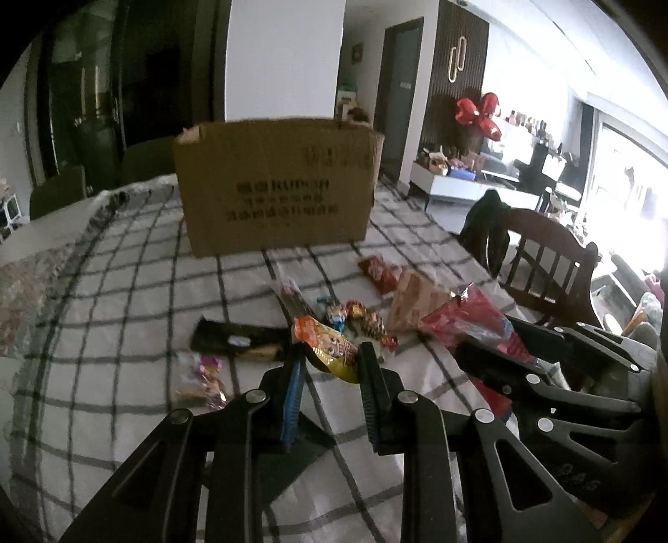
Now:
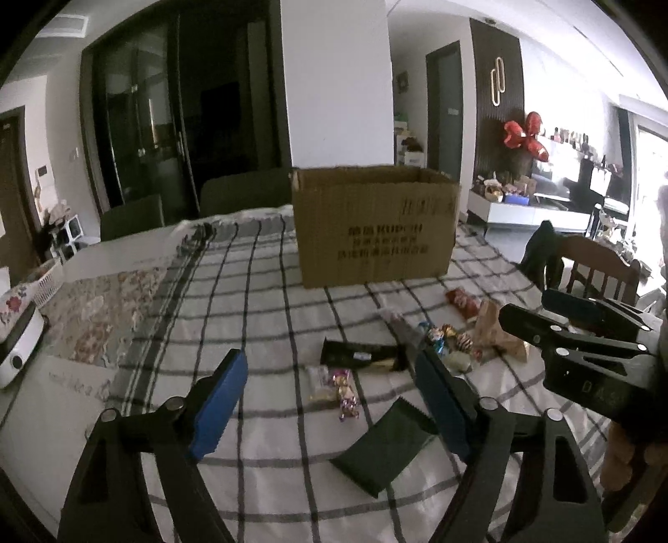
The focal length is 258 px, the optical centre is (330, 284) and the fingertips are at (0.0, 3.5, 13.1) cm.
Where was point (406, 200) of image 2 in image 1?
[308, 150]
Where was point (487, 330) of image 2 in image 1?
[407, 309]
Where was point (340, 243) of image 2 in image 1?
[229, 202]
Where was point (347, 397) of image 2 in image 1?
[212, 394]
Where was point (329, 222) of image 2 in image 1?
[214, 178]
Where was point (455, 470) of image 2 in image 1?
[354, 495]
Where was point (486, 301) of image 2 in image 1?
[407, 273]
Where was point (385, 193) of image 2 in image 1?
[281, 141]
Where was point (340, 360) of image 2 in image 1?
[212, 346]
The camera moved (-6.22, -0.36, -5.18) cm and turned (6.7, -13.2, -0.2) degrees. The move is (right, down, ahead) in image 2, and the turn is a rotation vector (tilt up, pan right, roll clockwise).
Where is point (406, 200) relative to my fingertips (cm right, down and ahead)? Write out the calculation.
In image 1: (308, 150)
Lens distortion: too large to triangulate
Estimated depth ≈ 30.5 cm
Right of the camera ≈ 9.7 cm
Down from the camera ≈ -10.7 cm
Offset = (right, down, depth) − fingertips = (9.7, -10.7, 30.5) − (0.0, 3.5, 13.1) = (9.7, -14.2, 17.4) cm
Between the fingers? no
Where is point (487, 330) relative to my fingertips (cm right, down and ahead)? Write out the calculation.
In image 1: (407, 309)
Lens distortion: too large to triangulate
Estimated depth ≈ 25.7 cm
Right of the camera ≈ 18.3 cm
Down from the camera ≈ 5.4 cm
Offset = (right, down, depth) − fingertips = (18.3, 5.4, 25.7) − (0.0, 3.5, 13.1) = (18.3, 1.9, 12.6) cm
Between the fingers? no
